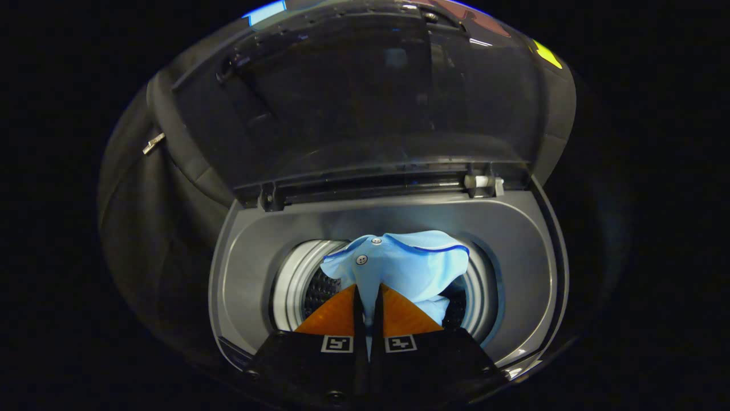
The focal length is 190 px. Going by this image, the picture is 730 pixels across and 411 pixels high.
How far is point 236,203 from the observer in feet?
0.707

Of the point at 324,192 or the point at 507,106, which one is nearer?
the point at 507,106

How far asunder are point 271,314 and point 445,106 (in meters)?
0.342

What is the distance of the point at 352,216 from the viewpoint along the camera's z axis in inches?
7.88

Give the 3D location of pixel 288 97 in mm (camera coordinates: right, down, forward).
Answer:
(-64, -105, 111)

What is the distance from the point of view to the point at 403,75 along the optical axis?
3.72 inches

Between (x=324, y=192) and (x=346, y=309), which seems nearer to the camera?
(x=346, y=309)

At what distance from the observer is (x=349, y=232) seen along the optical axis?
0.769 ft

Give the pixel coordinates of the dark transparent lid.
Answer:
(365, 96)

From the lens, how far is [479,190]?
0.518ft

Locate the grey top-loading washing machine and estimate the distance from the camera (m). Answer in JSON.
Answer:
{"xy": [251, 252], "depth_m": 0.210}

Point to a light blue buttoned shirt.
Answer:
(408, 268)

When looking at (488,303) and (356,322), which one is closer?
(356,322)

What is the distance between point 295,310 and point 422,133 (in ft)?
0.977

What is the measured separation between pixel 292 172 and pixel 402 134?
0.388ft

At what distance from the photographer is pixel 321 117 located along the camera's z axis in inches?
5.13

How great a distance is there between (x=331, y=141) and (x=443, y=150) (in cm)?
10.0

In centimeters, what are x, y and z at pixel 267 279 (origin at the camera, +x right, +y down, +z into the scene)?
(-14.7, 10.9, 22.3)

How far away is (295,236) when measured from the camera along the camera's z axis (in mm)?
249

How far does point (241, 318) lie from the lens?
5.75 inches
